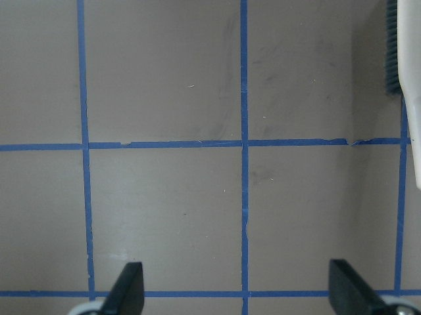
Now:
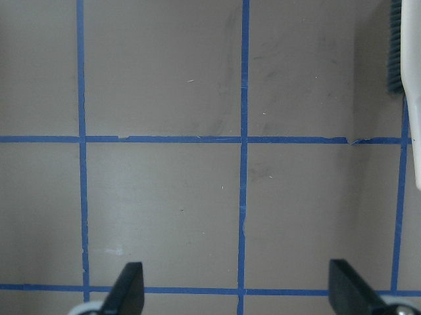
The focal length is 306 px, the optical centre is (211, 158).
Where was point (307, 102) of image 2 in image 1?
[306, 105]
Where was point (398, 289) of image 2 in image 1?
[401, 288]
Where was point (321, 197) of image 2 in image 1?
[322, 198]
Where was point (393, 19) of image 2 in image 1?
[389, 21]
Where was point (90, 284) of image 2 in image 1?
[95, 289]
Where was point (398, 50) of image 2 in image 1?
[395, 51]
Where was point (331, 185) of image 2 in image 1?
[332, 186]
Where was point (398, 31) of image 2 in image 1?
[394, 32]
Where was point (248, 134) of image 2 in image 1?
[249, 138]
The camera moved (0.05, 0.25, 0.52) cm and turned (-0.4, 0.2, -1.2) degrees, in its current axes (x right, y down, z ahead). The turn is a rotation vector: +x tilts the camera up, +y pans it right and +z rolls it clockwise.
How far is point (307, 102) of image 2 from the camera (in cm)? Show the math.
Same point in image 1: (306, 105)
Lens distortion: small
Corrected for the turn = (306, 105) rotated by (0.4, -0.2, 1.2) degrees = (306, 105)
Parallax in y = 105 - 102 = 3 px, too small to triangulate
Depth by eye ~ 44.8 cm
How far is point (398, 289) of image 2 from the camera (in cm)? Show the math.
Same point in image 1: (401, 288)
Lens distortion: small
Corrected for the turn = (401, 288) rotated by (0.4, -0.2, 1.2) degrees = (396, 289)
Parallax in x = 396 - 398 = -2 px, too small to triangulate
Depth by eye ~ 47.2 cm
